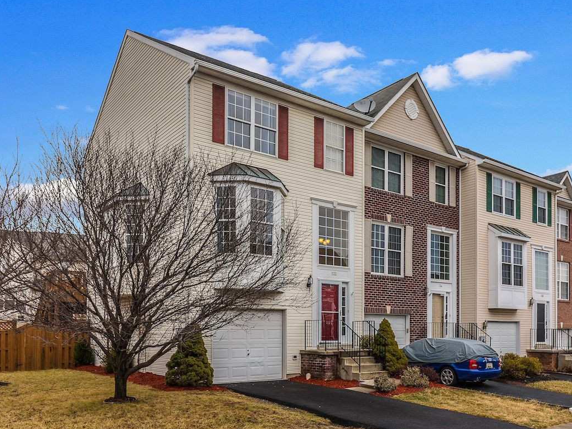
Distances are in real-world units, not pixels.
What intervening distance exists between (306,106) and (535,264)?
14804 millimetres

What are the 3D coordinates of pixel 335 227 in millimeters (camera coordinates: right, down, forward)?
(1600, 431, 19822)

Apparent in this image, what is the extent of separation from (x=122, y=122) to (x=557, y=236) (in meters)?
22.2

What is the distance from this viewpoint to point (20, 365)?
19.3 metres

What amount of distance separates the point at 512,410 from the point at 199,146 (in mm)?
10253

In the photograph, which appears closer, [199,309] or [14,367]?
[199,309]

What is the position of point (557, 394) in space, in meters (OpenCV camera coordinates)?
(7.78, 5.16, 17.54)

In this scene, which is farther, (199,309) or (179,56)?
(179,56)

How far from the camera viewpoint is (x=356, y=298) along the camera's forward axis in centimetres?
2009

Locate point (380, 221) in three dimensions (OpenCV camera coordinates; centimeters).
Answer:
(335, 25, 2165)

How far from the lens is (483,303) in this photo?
24.6 metres

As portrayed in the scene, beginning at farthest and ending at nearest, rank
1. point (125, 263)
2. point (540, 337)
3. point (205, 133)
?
point (540, 337) > point (205, 133) > point (125, 263)

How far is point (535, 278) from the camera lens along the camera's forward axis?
2771cm

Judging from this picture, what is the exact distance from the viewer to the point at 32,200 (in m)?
12.9

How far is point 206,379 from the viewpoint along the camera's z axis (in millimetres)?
15322

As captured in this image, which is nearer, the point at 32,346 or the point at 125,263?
the point at 125,263

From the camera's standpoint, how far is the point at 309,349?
18.3m

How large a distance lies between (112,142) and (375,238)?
31.4ft

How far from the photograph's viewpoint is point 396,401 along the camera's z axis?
1481 cm

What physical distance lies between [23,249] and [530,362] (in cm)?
1672

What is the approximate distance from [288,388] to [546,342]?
16640 millimetres

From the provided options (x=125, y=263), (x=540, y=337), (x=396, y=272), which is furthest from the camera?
(x=540, y=337)

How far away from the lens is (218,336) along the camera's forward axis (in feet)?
55.1
